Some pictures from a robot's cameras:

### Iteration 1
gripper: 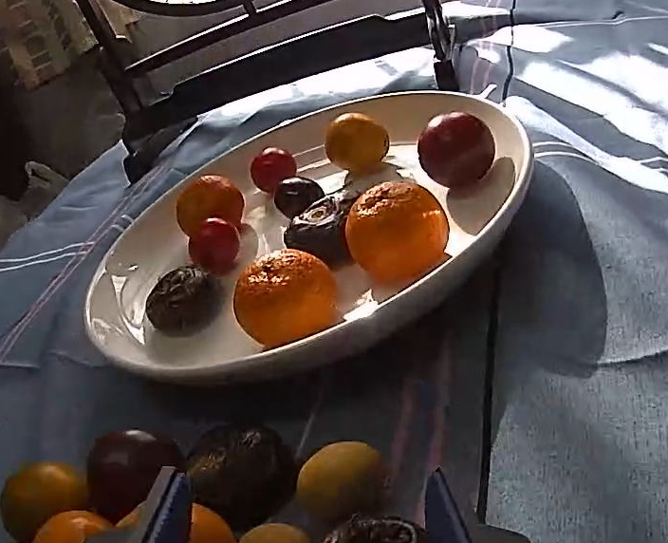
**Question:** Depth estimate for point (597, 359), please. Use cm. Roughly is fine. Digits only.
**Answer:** 19

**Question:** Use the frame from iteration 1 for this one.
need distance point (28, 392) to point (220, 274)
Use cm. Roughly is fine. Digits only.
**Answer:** 14


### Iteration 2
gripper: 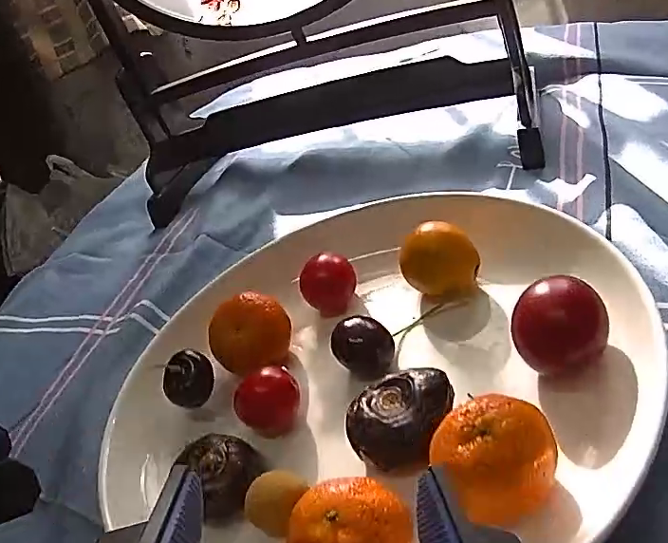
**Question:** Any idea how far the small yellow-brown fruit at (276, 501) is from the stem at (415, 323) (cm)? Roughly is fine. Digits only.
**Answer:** 12


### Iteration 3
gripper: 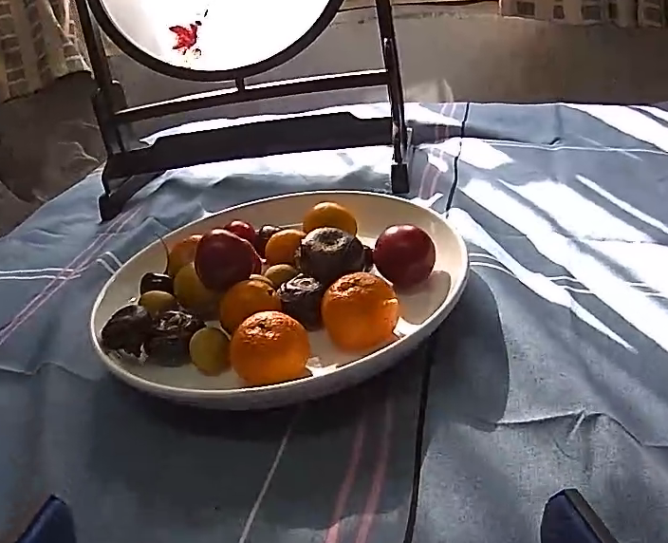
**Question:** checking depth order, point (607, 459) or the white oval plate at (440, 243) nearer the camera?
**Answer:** point (607, 459)

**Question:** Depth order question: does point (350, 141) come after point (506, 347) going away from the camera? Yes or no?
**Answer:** yes

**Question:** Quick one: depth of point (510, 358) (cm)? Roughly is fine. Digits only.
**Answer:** 31

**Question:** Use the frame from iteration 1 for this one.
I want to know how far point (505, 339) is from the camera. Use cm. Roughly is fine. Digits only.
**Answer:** 21

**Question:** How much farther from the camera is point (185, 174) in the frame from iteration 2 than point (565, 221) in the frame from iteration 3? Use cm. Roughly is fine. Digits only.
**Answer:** 11

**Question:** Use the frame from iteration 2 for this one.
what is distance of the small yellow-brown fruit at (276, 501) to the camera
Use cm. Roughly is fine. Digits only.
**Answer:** 21

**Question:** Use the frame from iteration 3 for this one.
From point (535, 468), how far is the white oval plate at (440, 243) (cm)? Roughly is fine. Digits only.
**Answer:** 19

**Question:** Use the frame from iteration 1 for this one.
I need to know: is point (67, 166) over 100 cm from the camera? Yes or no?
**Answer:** yes

